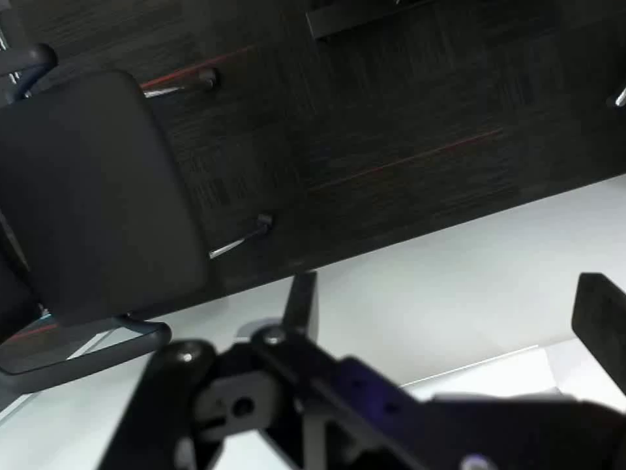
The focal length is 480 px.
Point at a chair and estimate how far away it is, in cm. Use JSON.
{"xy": [91, 203], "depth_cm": 104.0}
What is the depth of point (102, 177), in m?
1.026
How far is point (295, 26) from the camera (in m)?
1.332
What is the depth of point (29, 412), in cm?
110.3
